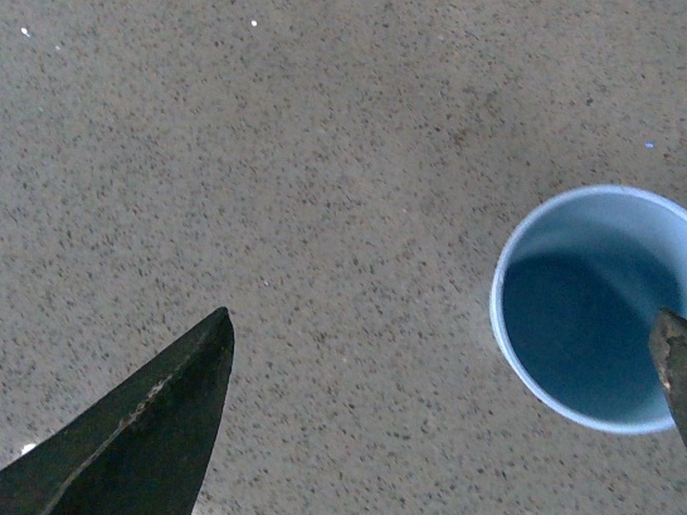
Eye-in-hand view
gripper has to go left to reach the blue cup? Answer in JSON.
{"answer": false}

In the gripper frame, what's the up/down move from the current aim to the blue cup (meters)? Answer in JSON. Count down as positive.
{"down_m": 0.107}

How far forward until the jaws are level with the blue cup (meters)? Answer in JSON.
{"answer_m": 0.115}

